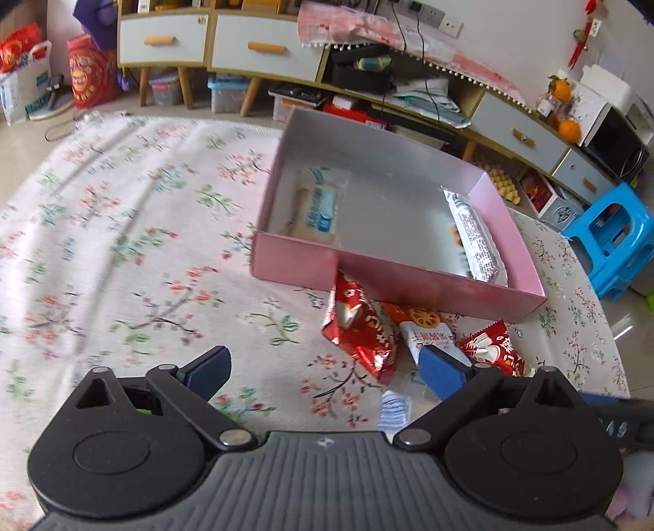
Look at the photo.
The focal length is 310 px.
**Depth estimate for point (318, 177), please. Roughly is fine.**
26 centimeters.

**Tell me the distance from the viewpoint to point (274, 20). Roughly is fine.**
66 centimeters.

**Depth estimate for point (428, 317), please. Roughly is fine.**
22 centimeters.

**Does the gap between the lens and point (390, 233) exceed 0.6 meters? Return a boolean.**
False

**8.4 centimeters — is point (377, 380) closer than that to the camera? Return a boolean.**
False

